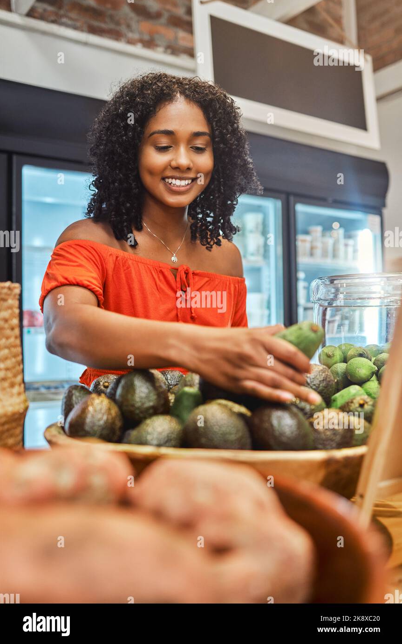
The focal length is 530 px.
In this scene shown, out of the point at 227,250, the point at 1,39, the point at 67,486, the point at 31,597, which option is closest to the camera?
the point at 31,597

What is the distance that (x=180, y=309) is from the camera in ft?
4.90

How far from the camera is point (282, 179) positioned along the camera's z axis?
3.02m

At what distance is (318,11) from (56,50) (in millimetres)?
2201

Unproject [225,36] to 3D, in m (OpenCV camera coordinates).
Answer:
(0.13, -1.47, 2.73)

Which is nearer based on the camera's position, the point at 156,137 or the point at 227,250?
the point at 156,137

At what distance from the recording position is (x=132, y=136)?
1510 millimetres

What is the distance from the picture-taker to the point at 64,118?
2.34 m

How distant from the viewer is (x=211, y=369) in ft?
1.87

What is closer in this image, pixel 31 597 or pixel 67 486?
pixel 31 597

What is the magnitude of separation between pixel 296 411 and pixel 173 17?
351 centimetres

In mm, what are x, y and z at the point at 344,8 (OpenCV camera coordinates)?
(1118, -2449, 4147)

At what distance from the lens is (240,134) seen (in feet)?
5.45

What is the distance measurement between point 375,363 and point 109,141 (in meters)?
1.06

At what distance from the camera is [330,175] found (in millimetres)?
3222

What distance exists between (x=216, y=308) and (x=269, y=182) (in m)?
1.60

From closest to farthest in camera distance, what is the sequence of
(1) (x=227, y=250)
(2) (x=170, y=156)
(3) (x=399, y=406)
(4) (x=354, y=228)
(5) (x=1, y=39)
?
(3) (x=399, y=406) → (2) (x=170, y=156) → (1) (x=227, y=250) → (5) (x=1, y=39) → (4) (x=354, y=228)

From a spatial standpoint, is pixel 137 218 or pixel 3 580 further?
pixel 137 218

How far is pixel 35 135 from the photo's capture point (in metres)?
2.29

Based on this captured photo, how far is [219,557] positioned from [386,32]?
4.59 metres

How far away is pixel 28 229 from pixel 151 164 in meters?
1.57

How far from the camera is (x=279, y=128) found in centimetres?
364

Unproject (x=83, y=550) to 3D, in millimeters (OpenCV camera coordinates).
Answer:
(-53, 104, 241)
